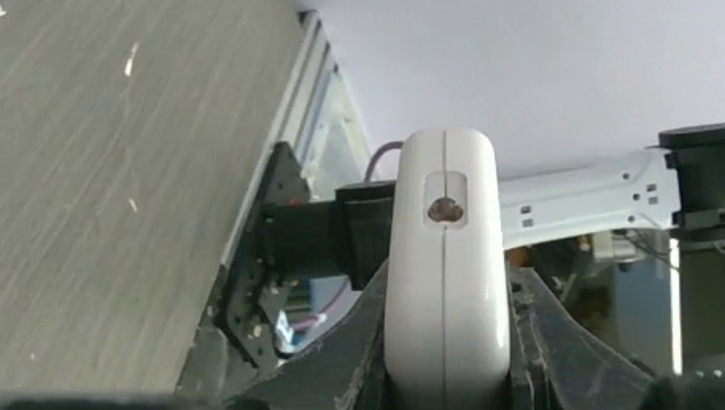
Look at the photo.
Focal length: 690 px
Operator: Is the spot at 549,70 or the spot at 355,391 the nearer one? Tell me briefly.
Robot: The spot at 355,391 is nearer the lens.
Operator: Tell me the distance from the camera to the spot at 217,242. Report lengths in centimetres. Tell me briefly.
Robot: The spot at 217,242 sits about 51.9 centimeters away.
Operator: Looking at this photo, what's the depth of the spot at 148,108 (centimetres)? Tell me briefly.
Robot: Approximately 45.9 centimeters.
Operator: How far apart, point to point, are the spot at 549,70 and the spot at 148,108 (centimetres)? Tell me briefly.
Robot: About 49.1 centimeters, straight-line.
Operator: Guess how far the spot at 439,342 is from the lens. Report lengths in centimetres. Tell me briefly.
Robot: Approximately 9.1 centimeters.
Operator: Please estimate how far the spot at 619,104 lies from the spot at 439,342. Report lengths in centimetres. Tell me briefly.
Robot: ~78.6 centimeters
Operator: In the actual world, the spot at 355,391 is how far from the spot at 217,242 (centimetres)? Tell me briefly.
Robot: approx 45.1 centimeters
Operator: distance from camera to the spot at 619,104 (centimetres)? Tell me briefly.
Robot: I'd estimate 80.2 centimeters.
